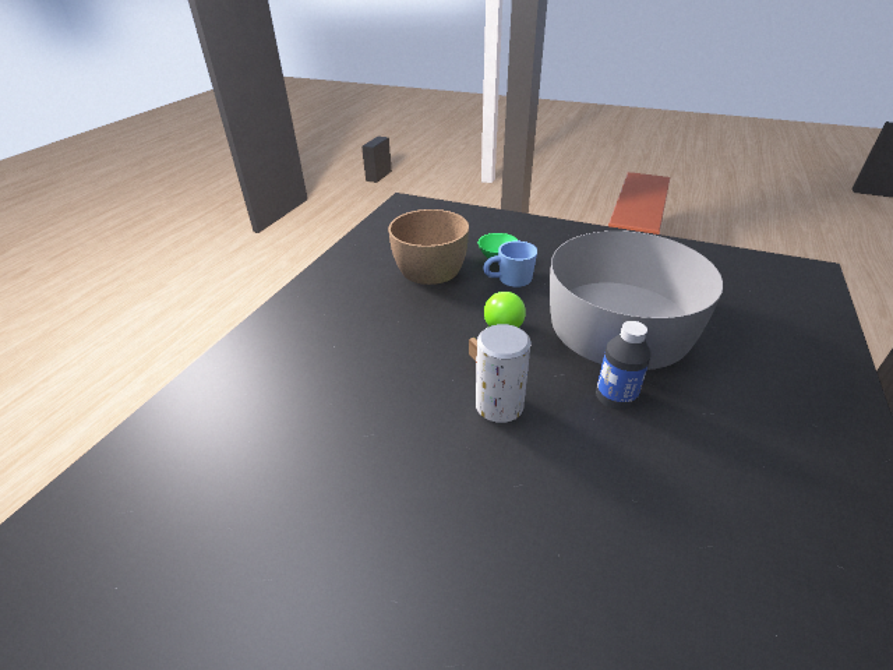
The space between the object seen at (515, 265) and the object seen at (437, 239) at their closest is 44 millimeters.
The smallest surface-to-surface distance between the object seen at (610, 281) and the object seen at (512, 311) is 41 millimeters.
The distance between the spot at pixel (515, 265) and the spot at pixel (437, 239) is 195 millimeters.
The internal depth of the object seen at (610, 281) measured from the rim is 98 millimeters.
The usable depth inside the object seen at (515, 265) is 57 millimeters.
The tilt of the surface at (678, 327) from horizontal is 88 degrees.
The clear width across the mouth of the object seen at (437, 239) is 140 millimeters.
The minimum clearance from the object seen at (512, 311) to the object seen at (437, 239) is 126 millimeters.
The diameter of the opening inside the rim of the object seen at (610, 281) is 248 millimeters.
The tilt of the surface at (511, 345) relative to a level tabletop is 1 degree.
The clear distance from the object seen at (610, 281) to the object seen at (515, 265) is 58 millimeters.
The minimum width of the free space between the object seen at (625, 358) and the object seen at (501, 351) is 107 millimeters.
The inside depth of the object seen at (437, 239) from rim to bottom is 87 millimeters.
